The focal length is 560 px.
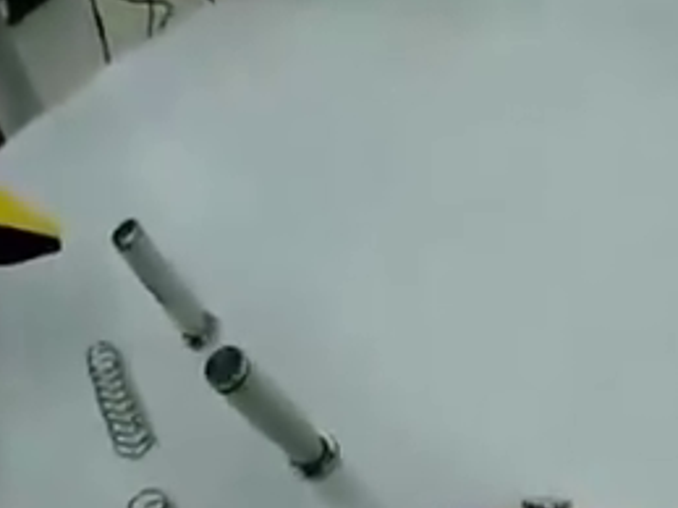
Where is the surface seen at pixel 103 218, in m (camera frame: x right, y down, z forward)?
(-0.148, -0.022, 0.320)

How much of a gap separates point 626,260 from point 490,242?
53 mm

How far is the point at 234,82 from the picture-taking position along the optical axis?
1.263 feet

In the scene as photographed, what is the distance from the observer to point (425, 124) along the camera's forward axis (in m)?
0.277

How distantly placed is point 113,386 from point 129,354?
0.053 feet

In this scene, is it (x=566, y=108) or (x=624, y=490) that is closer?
(x=624, y=490)

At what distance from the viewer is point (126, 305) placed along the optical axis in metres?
0.257

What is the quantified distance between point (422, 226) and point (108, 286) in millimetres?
166

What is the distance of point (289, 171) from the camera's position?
28.4 cm

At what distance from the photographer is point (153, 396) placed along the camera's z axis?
213 millimetres

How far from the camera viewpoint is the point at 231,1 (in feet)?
1.772

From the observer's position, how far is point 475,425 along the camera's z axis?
0.161 metres

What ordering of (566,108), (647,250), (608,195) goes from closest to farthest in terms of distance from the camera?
(647,250), (608,195), (566,108)

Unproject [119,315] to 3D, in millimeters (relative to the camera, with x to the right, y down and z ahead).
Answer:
(-109, 27, 255)

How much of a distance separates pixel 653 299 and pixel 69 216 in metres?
0.341

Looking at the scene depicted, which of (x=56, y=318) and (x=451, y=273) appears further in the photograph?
(x=56, y=318)

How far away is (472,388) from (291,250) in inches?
4.15

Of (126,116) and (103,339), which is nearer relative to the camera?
(103,339)

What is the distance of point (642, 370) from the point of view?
15.2 cm

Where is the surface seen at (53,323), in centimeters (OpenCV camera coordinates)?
(-15.8, 3.3, 27.1)

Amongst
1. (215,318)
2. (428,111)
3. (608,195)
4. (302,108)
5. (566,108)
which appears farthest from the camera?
(302,108)

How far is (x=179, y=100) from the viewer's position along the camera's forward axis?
1.302 feet

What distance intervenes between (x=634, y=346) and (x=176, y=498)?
0.548 feet
